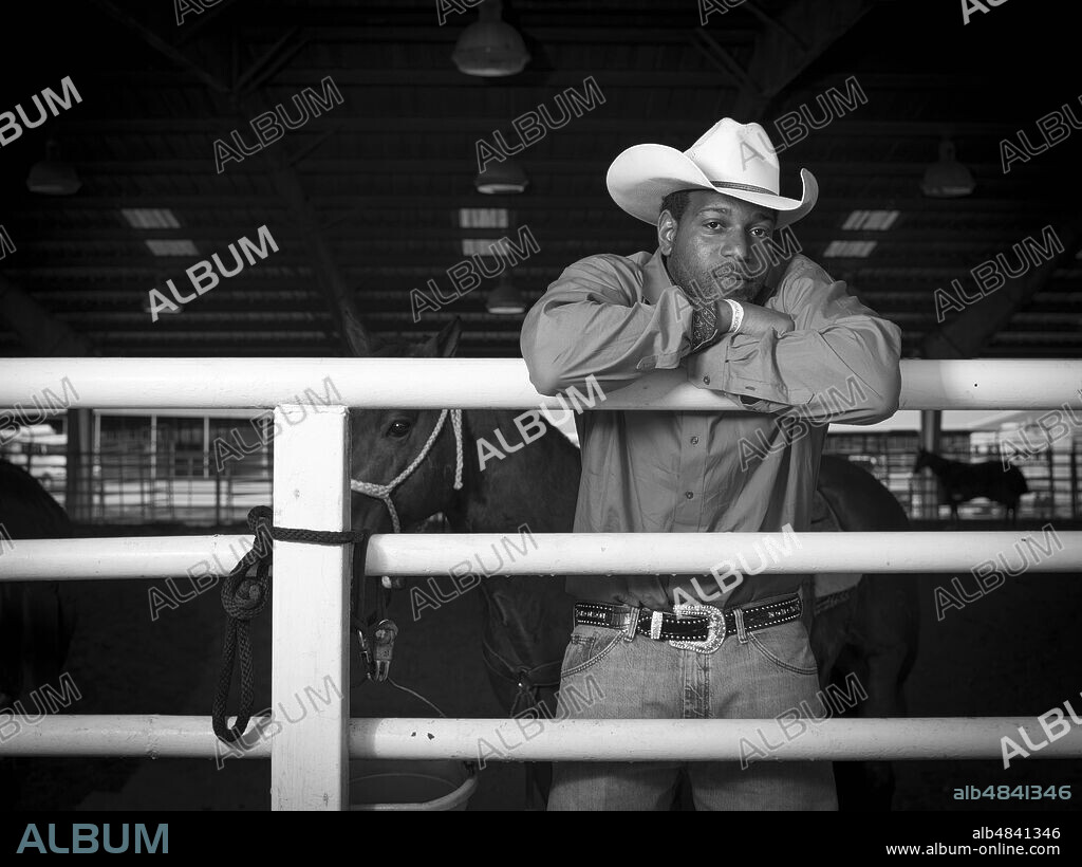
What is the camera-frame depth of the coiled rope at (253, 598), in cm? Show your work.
Opposite edges: (256, 506), (237, 741)
Actual span across the view: about 38.1 cm
Span in pixels = sqrt((256 - 237)^2 + (741 - 506)^2) = 236 px
Focal length: about 960 px
Distance from the camera = focal length * actual span / span in pixels = 960 * 38.1 / 236 = 155.0 cm
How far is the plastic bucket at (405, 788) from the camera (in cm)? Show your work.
Opposite edges: (348, 784), (477, 784)
Actual span across the view: about 34.0 cm
Span in pixels = 477 - 348 = 129 px
Distance from the camera = focal length * actual span / span in pixels = 960 * 34.0 / 129 = 253.0 cm
